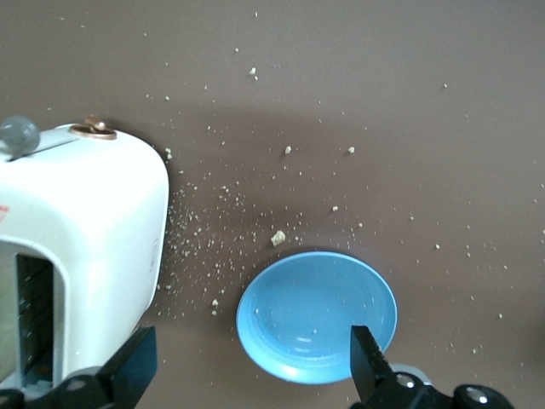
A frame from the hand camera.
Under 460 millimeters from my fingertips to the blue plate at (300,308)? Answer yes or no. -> Yes
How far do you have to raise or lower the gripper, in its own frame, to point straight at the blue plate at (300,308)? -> It's 9 centimeters down.
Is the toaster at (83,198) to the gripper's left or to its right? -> Left, as far as I can tell.
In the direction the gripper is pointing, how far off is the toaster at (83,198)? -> 6 centimeters ahead.
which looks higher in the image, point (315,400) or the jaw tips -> In the image, the jaw tips appear higher than point (315,400).
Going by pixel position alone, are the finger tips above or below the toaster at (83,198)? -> The finger tips appear below the toaster at (83,198) in the shot.
